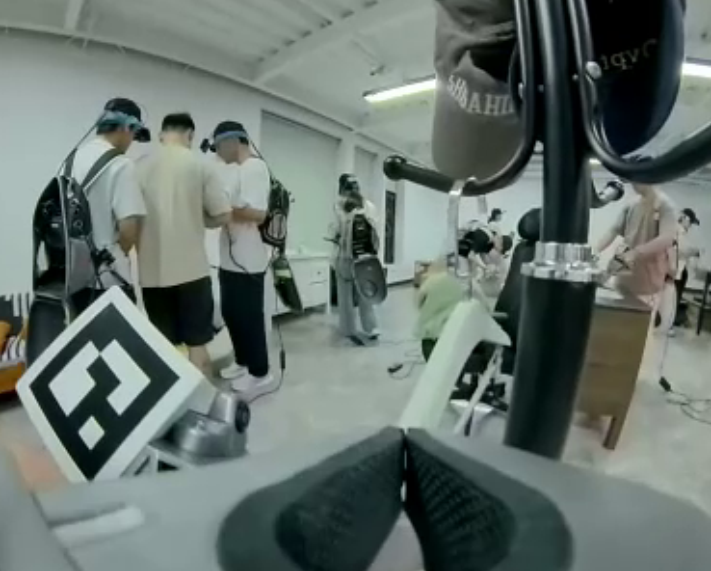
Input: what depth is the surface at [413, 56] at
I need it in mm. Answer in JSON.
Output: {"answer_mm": 2530}
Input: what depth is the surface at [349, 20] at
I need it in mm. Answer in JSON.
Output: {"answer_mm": 1989}
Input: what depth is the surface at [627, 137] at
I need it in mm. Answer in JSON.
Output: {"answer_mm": 127}
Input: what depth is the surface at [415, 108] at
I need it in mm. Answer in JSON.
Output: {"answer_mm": 3590}
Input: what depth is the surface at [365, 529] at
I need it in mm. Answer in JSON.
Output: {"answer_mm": 82}
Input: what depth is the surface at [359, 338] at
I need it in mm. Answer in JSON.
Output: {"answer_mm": 2797}
